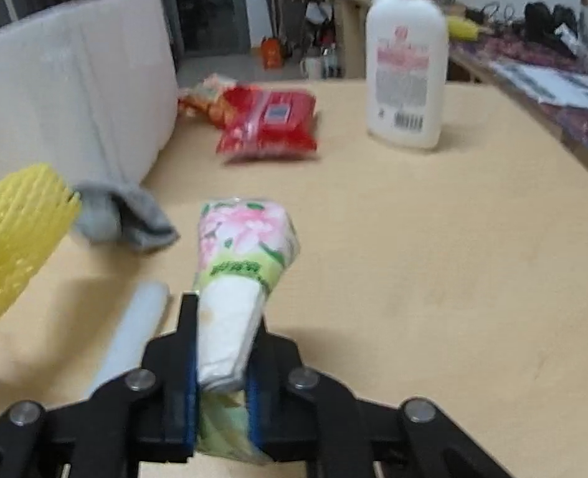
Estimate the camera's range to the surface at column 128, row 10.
25.4cm.
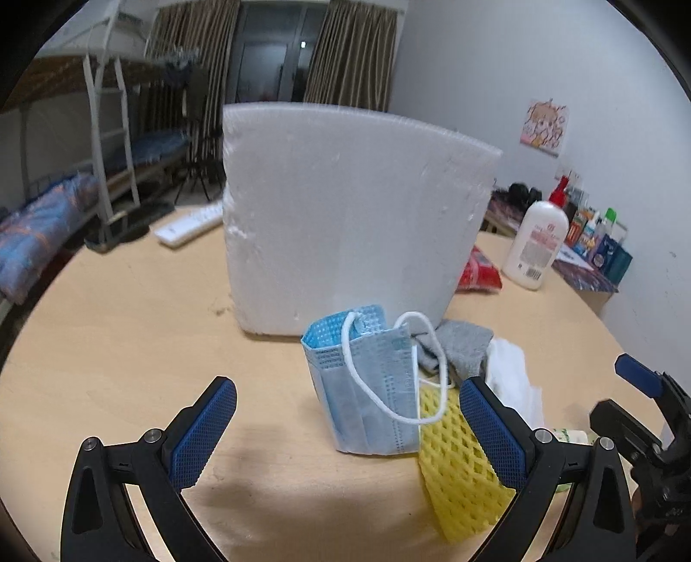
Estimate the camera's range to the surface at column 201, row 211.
33.3cm.
